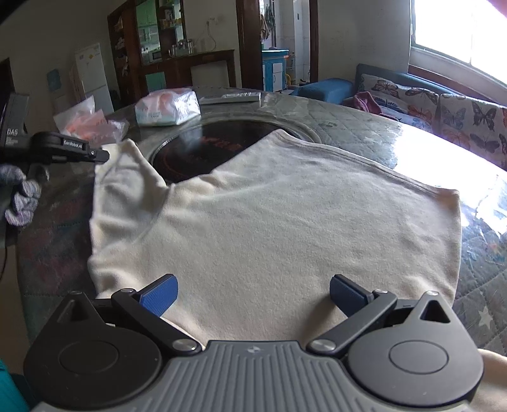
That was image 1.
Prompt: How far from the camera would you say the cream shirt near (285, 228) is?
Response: Around 8 inches.

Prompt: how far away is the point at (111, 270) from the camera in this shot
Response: Maybe 6 inches.

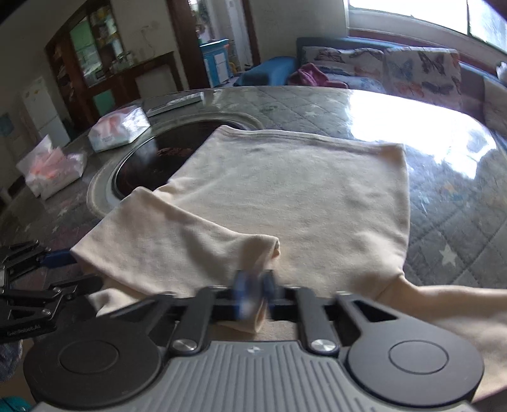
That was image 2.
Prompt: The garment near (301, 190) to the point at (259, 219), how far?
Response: The distance is about 2 inches.

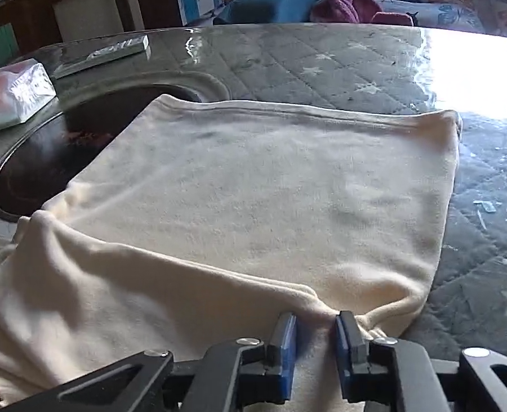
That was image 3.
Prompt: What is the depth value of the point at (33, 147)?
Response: Its depth is about 16 inches.

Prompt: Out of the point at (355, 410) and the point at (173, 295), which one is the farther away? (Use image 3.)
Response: The point at (173, 295) is farther.

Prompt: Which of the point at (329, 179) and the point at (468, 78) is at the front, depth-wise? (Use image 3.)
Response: That would be the point at (329, 179).

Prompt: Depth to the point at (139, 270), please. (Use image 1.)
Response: It's about 7 inches away.

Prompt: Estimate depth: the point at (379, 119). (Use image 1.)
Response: Roughly 17 inches from the viewpoint.

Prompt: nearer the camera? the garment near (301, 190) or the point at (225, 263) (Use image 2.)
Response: Looks like the point at (225, 263).

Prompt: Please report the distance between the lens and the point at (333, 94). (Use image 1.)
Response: 46 inches, roughly.

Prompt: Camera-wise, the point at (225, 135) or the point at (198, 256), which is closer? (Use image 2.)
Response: That would be the point at (198, 256).

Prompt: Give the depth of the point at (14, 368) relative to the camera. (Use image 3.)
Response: I'd estimate 7 inches.

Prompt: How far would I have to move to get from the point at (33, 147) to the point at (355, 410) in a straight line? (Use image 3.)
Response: roughly 16 inches

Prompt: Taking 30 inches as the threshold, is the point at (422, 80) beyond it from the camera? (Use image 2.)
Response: Yep

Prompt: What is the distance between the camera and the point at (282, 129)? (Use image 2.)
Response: Close to 14 inches.

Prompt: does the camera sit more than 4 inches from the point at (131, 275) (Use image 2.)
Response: Yep

